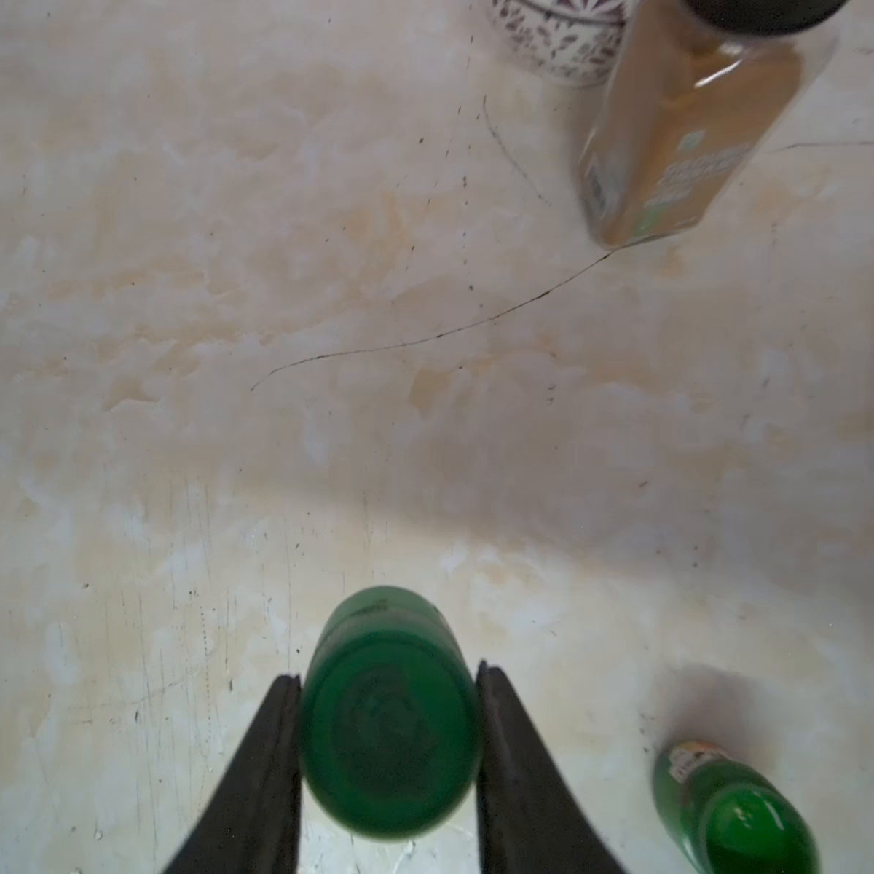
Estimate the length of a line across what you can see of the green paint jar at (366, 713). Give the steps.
True span ≈ 3.1 cm
Opposite edges: (301, 713), (479, 713)
Span in the image = 479 - 301 = 178 px
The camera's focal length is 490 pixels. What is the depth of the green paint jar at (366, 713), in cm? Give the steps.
Depth = focal length · true span / span in the image = 490 · 3.1 / 178 = 8.5 cm
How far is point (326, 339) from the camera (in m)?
0.222
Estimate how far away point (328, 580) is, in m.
0.200
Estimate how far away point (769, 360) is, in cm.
19.4
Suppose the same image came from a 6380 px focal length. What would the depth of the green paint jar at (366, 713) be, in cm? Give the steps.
Depth = focal length · true span / span in the image = 6380 · 3.1 / 178 = 111.1 cm
